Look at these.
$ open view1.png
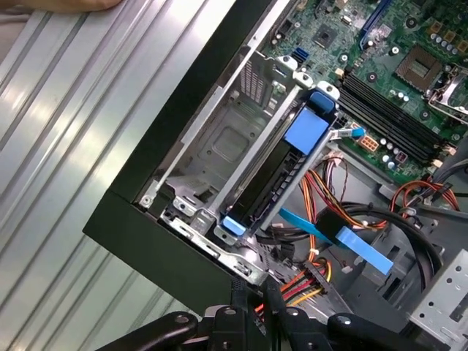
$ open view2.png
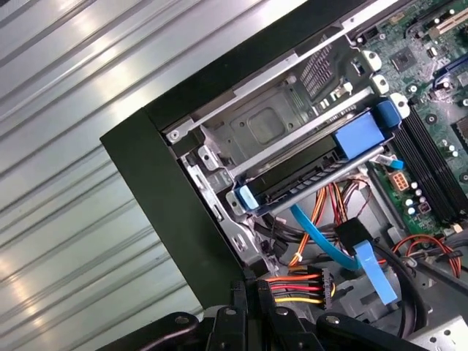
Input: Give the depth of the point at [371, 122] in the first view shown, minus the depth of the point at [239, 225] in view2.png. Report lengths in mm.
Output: 144 mm
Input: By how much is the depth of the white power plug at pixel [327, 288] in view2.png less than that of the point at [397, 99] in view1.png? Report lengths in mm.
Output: 158 mm
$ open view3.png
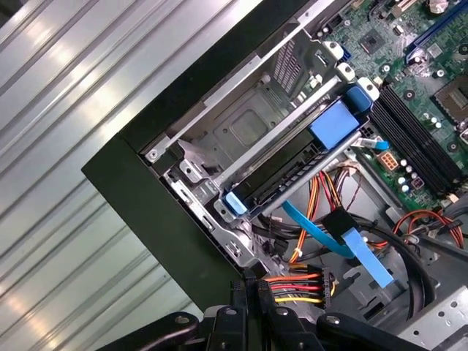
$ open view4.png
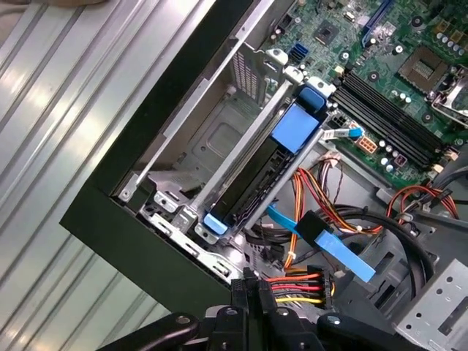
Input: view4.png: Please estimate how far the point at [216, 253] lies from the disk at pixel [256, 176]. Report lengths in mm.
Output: 58 mm
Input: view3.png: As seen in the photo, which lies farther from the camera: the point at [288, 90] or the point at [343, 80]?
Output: the point at [288, 90]
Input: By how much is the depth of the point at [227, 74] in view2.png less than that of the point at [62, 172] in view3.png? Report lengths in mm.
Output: 195 mm
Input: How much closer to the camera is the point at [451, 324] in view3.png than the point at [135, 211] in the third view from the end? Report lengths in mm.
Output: 180 mm
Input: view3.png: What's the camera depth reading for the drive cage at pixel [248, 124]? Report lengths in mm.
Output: 345 mm
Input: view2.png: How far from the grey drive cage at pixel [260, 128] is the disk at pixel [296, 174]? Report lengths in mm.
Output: 160 mm
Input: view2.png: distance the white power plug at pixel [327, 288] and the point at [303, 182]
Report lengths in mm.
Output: 69 mm
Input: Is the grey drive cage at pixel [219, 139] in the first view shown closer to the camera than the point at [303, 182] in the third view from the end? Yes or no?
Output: no
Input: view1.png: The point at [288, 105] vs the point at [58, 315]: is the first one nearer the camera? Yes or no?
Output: yes
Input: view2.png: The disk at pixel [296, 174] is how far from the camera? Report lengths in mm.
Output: 194 mm
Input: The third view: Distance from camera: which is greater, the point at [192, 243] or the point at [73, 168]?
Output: the point at [73, 168]
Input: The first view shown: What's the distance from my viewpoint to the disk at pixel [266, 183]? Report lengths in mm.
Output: 205 mm
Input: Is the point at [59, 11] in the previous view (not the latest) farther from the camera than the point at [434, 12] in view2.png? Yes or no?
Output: yes
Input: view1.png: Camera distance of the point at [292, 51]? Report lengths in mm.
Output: 333 mm
